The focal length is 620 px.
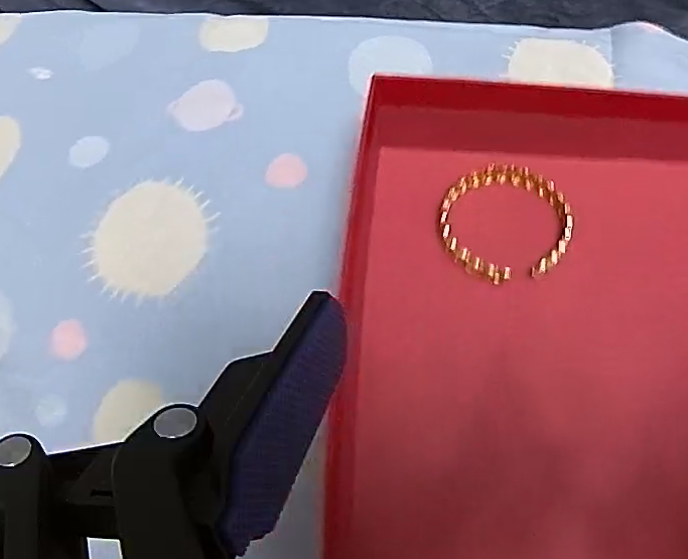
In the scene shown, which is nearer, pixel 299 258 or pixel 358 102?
pixel 299 258

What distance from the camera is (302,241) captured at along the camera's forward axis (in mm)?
279

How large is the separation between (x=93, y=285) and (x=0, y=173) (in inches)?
4.08

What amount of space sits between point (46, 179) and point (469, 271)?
0.745 feet

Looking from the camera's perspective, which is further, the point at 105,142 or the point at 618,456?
the point at 105,142

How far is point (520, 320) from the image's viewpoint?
0.817ft

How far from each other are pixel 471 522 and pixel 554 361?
0.074 meters

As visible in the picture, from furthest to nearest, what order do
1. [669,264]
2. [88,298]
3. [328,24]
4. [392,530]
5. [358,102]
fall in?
1. [328,24]
2. [358,102]
3. [88,298]
4. [669,264]
5. [392,530]

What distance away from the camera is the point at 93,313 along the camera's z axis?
0.271 metres

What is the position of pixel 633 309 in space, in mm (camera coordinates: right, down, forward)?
(121, 16, 245)

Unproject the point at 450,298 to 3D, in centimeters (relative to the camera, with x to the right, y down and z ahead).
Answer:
(4.4, 0.8, 25.7)

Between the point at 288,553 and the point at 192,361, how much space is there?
0.087 meters

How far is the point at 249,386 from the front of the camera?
9.8 centimetres

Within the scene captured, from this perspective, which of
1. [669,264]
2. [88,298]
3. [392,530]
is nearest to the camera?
[392,530]

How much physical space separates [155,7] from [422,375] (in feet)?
2.376

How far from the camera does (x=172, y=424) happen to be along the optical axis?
8.9cm

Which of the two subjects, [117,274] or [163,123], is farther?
[163,123]

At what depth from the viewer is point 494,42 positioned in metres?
0.327

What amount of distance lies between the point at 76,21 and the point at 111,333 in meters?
0.230

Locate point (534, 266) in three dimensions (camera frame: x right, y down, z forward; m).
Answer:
(0.081, -0.005, 0.257)

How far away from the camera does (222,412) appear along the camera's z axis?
0.094m

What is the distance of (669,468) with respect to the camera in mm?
212

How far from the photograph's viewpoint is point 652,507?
20.7cm
